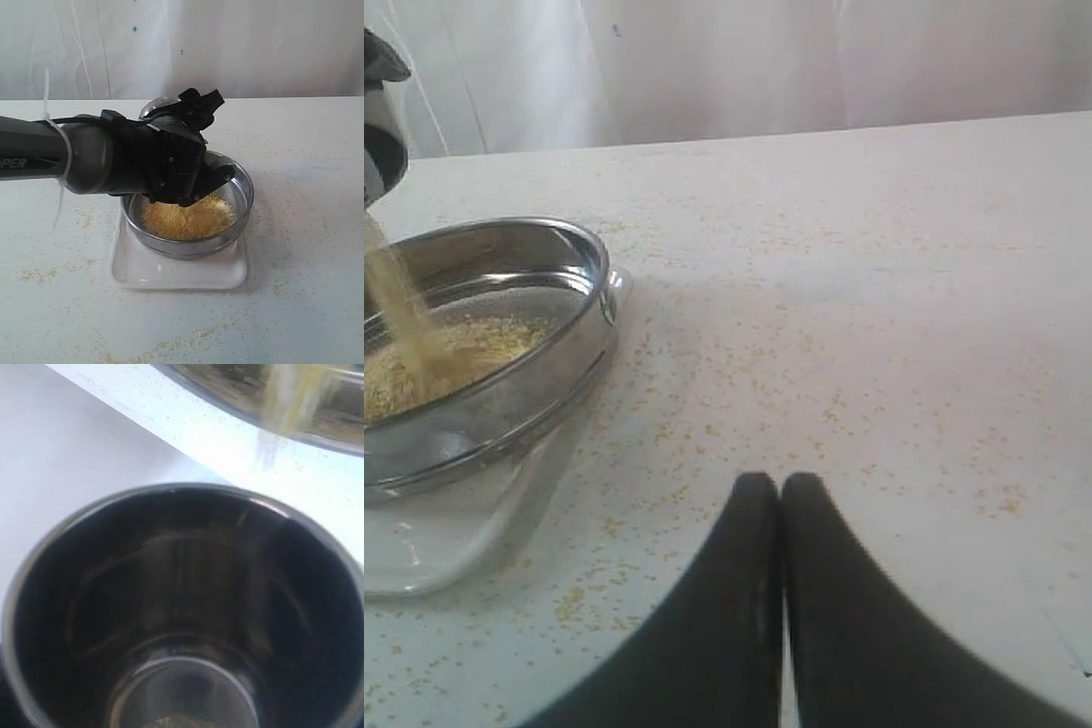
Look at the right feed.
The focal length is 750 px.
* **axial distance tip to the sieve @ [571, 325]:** 249 millimetres
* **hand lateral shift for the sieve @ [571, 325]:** left 94 millimetres
